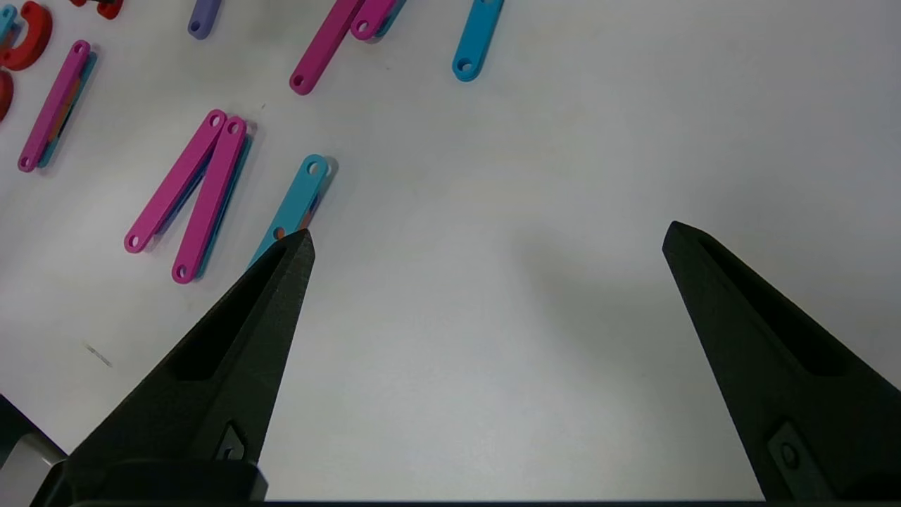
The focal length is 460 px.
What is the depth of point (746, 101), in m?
0.25
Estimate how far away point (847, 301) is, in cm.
22.1
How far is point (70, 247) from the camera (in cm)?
38.6
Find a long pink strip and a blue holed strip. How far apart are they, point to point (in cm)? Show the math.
Long pink strip: at (173, 187), depth ≈ 34.9 cm
Blue holed strip: at (92, 57), depth ≈ 42.3 cm
Gap across the image ≈ 18.1 cm
Depth gap = 42.3 − 34.9 = 7.4 cm
Straight-line distance = √(gap across the image² + depth gap²) = √(18.1² + 7.4²) = 19.6 cm
